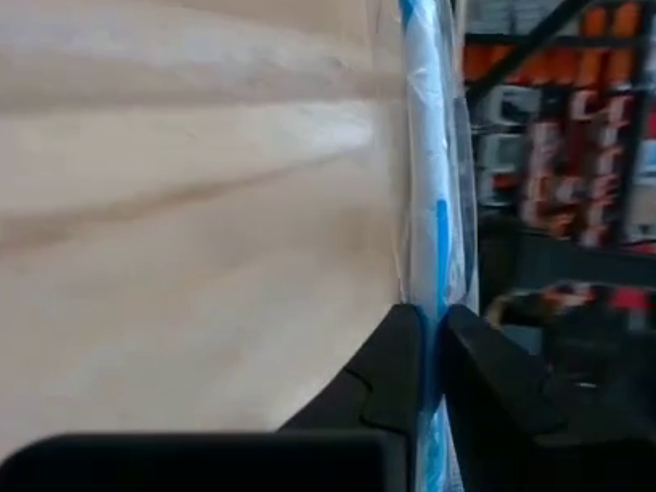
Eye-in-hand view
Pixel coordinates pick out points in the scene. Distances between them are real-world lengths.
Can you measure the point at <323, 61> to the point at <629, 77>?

Going straight from the point at <323, 61> to the point at <629, 77> covers 227.3 centimeters.

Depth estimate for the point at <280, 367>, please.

Seen from the camera, the point at <280, 367> lies at a depth of 38.8 centimeters.

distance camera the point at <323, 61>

The distance from the camera to the point at <323, 61> is 37.4 centimeters.

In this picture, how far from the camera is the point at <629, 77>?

Relative to the camera, the point at <629, 77> sits at a depth of 212.9 centimeters.

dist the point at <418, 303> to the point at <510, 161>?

In the real scene, the point at <418, 303> and the point at <510, 161> are separated by 219.7 centimeters, point to point.

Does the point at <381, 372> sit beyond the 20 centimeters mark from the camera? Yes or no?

No.

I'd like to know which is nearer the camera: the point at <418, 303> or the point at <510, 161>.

Between the point at <418, 303> and the point at <510, 161>, the one more in the foreground is the point at <418, 303>.

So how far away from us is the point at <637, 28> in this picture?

The point at <637, 28> sits 214.8 centimeters from the camera.

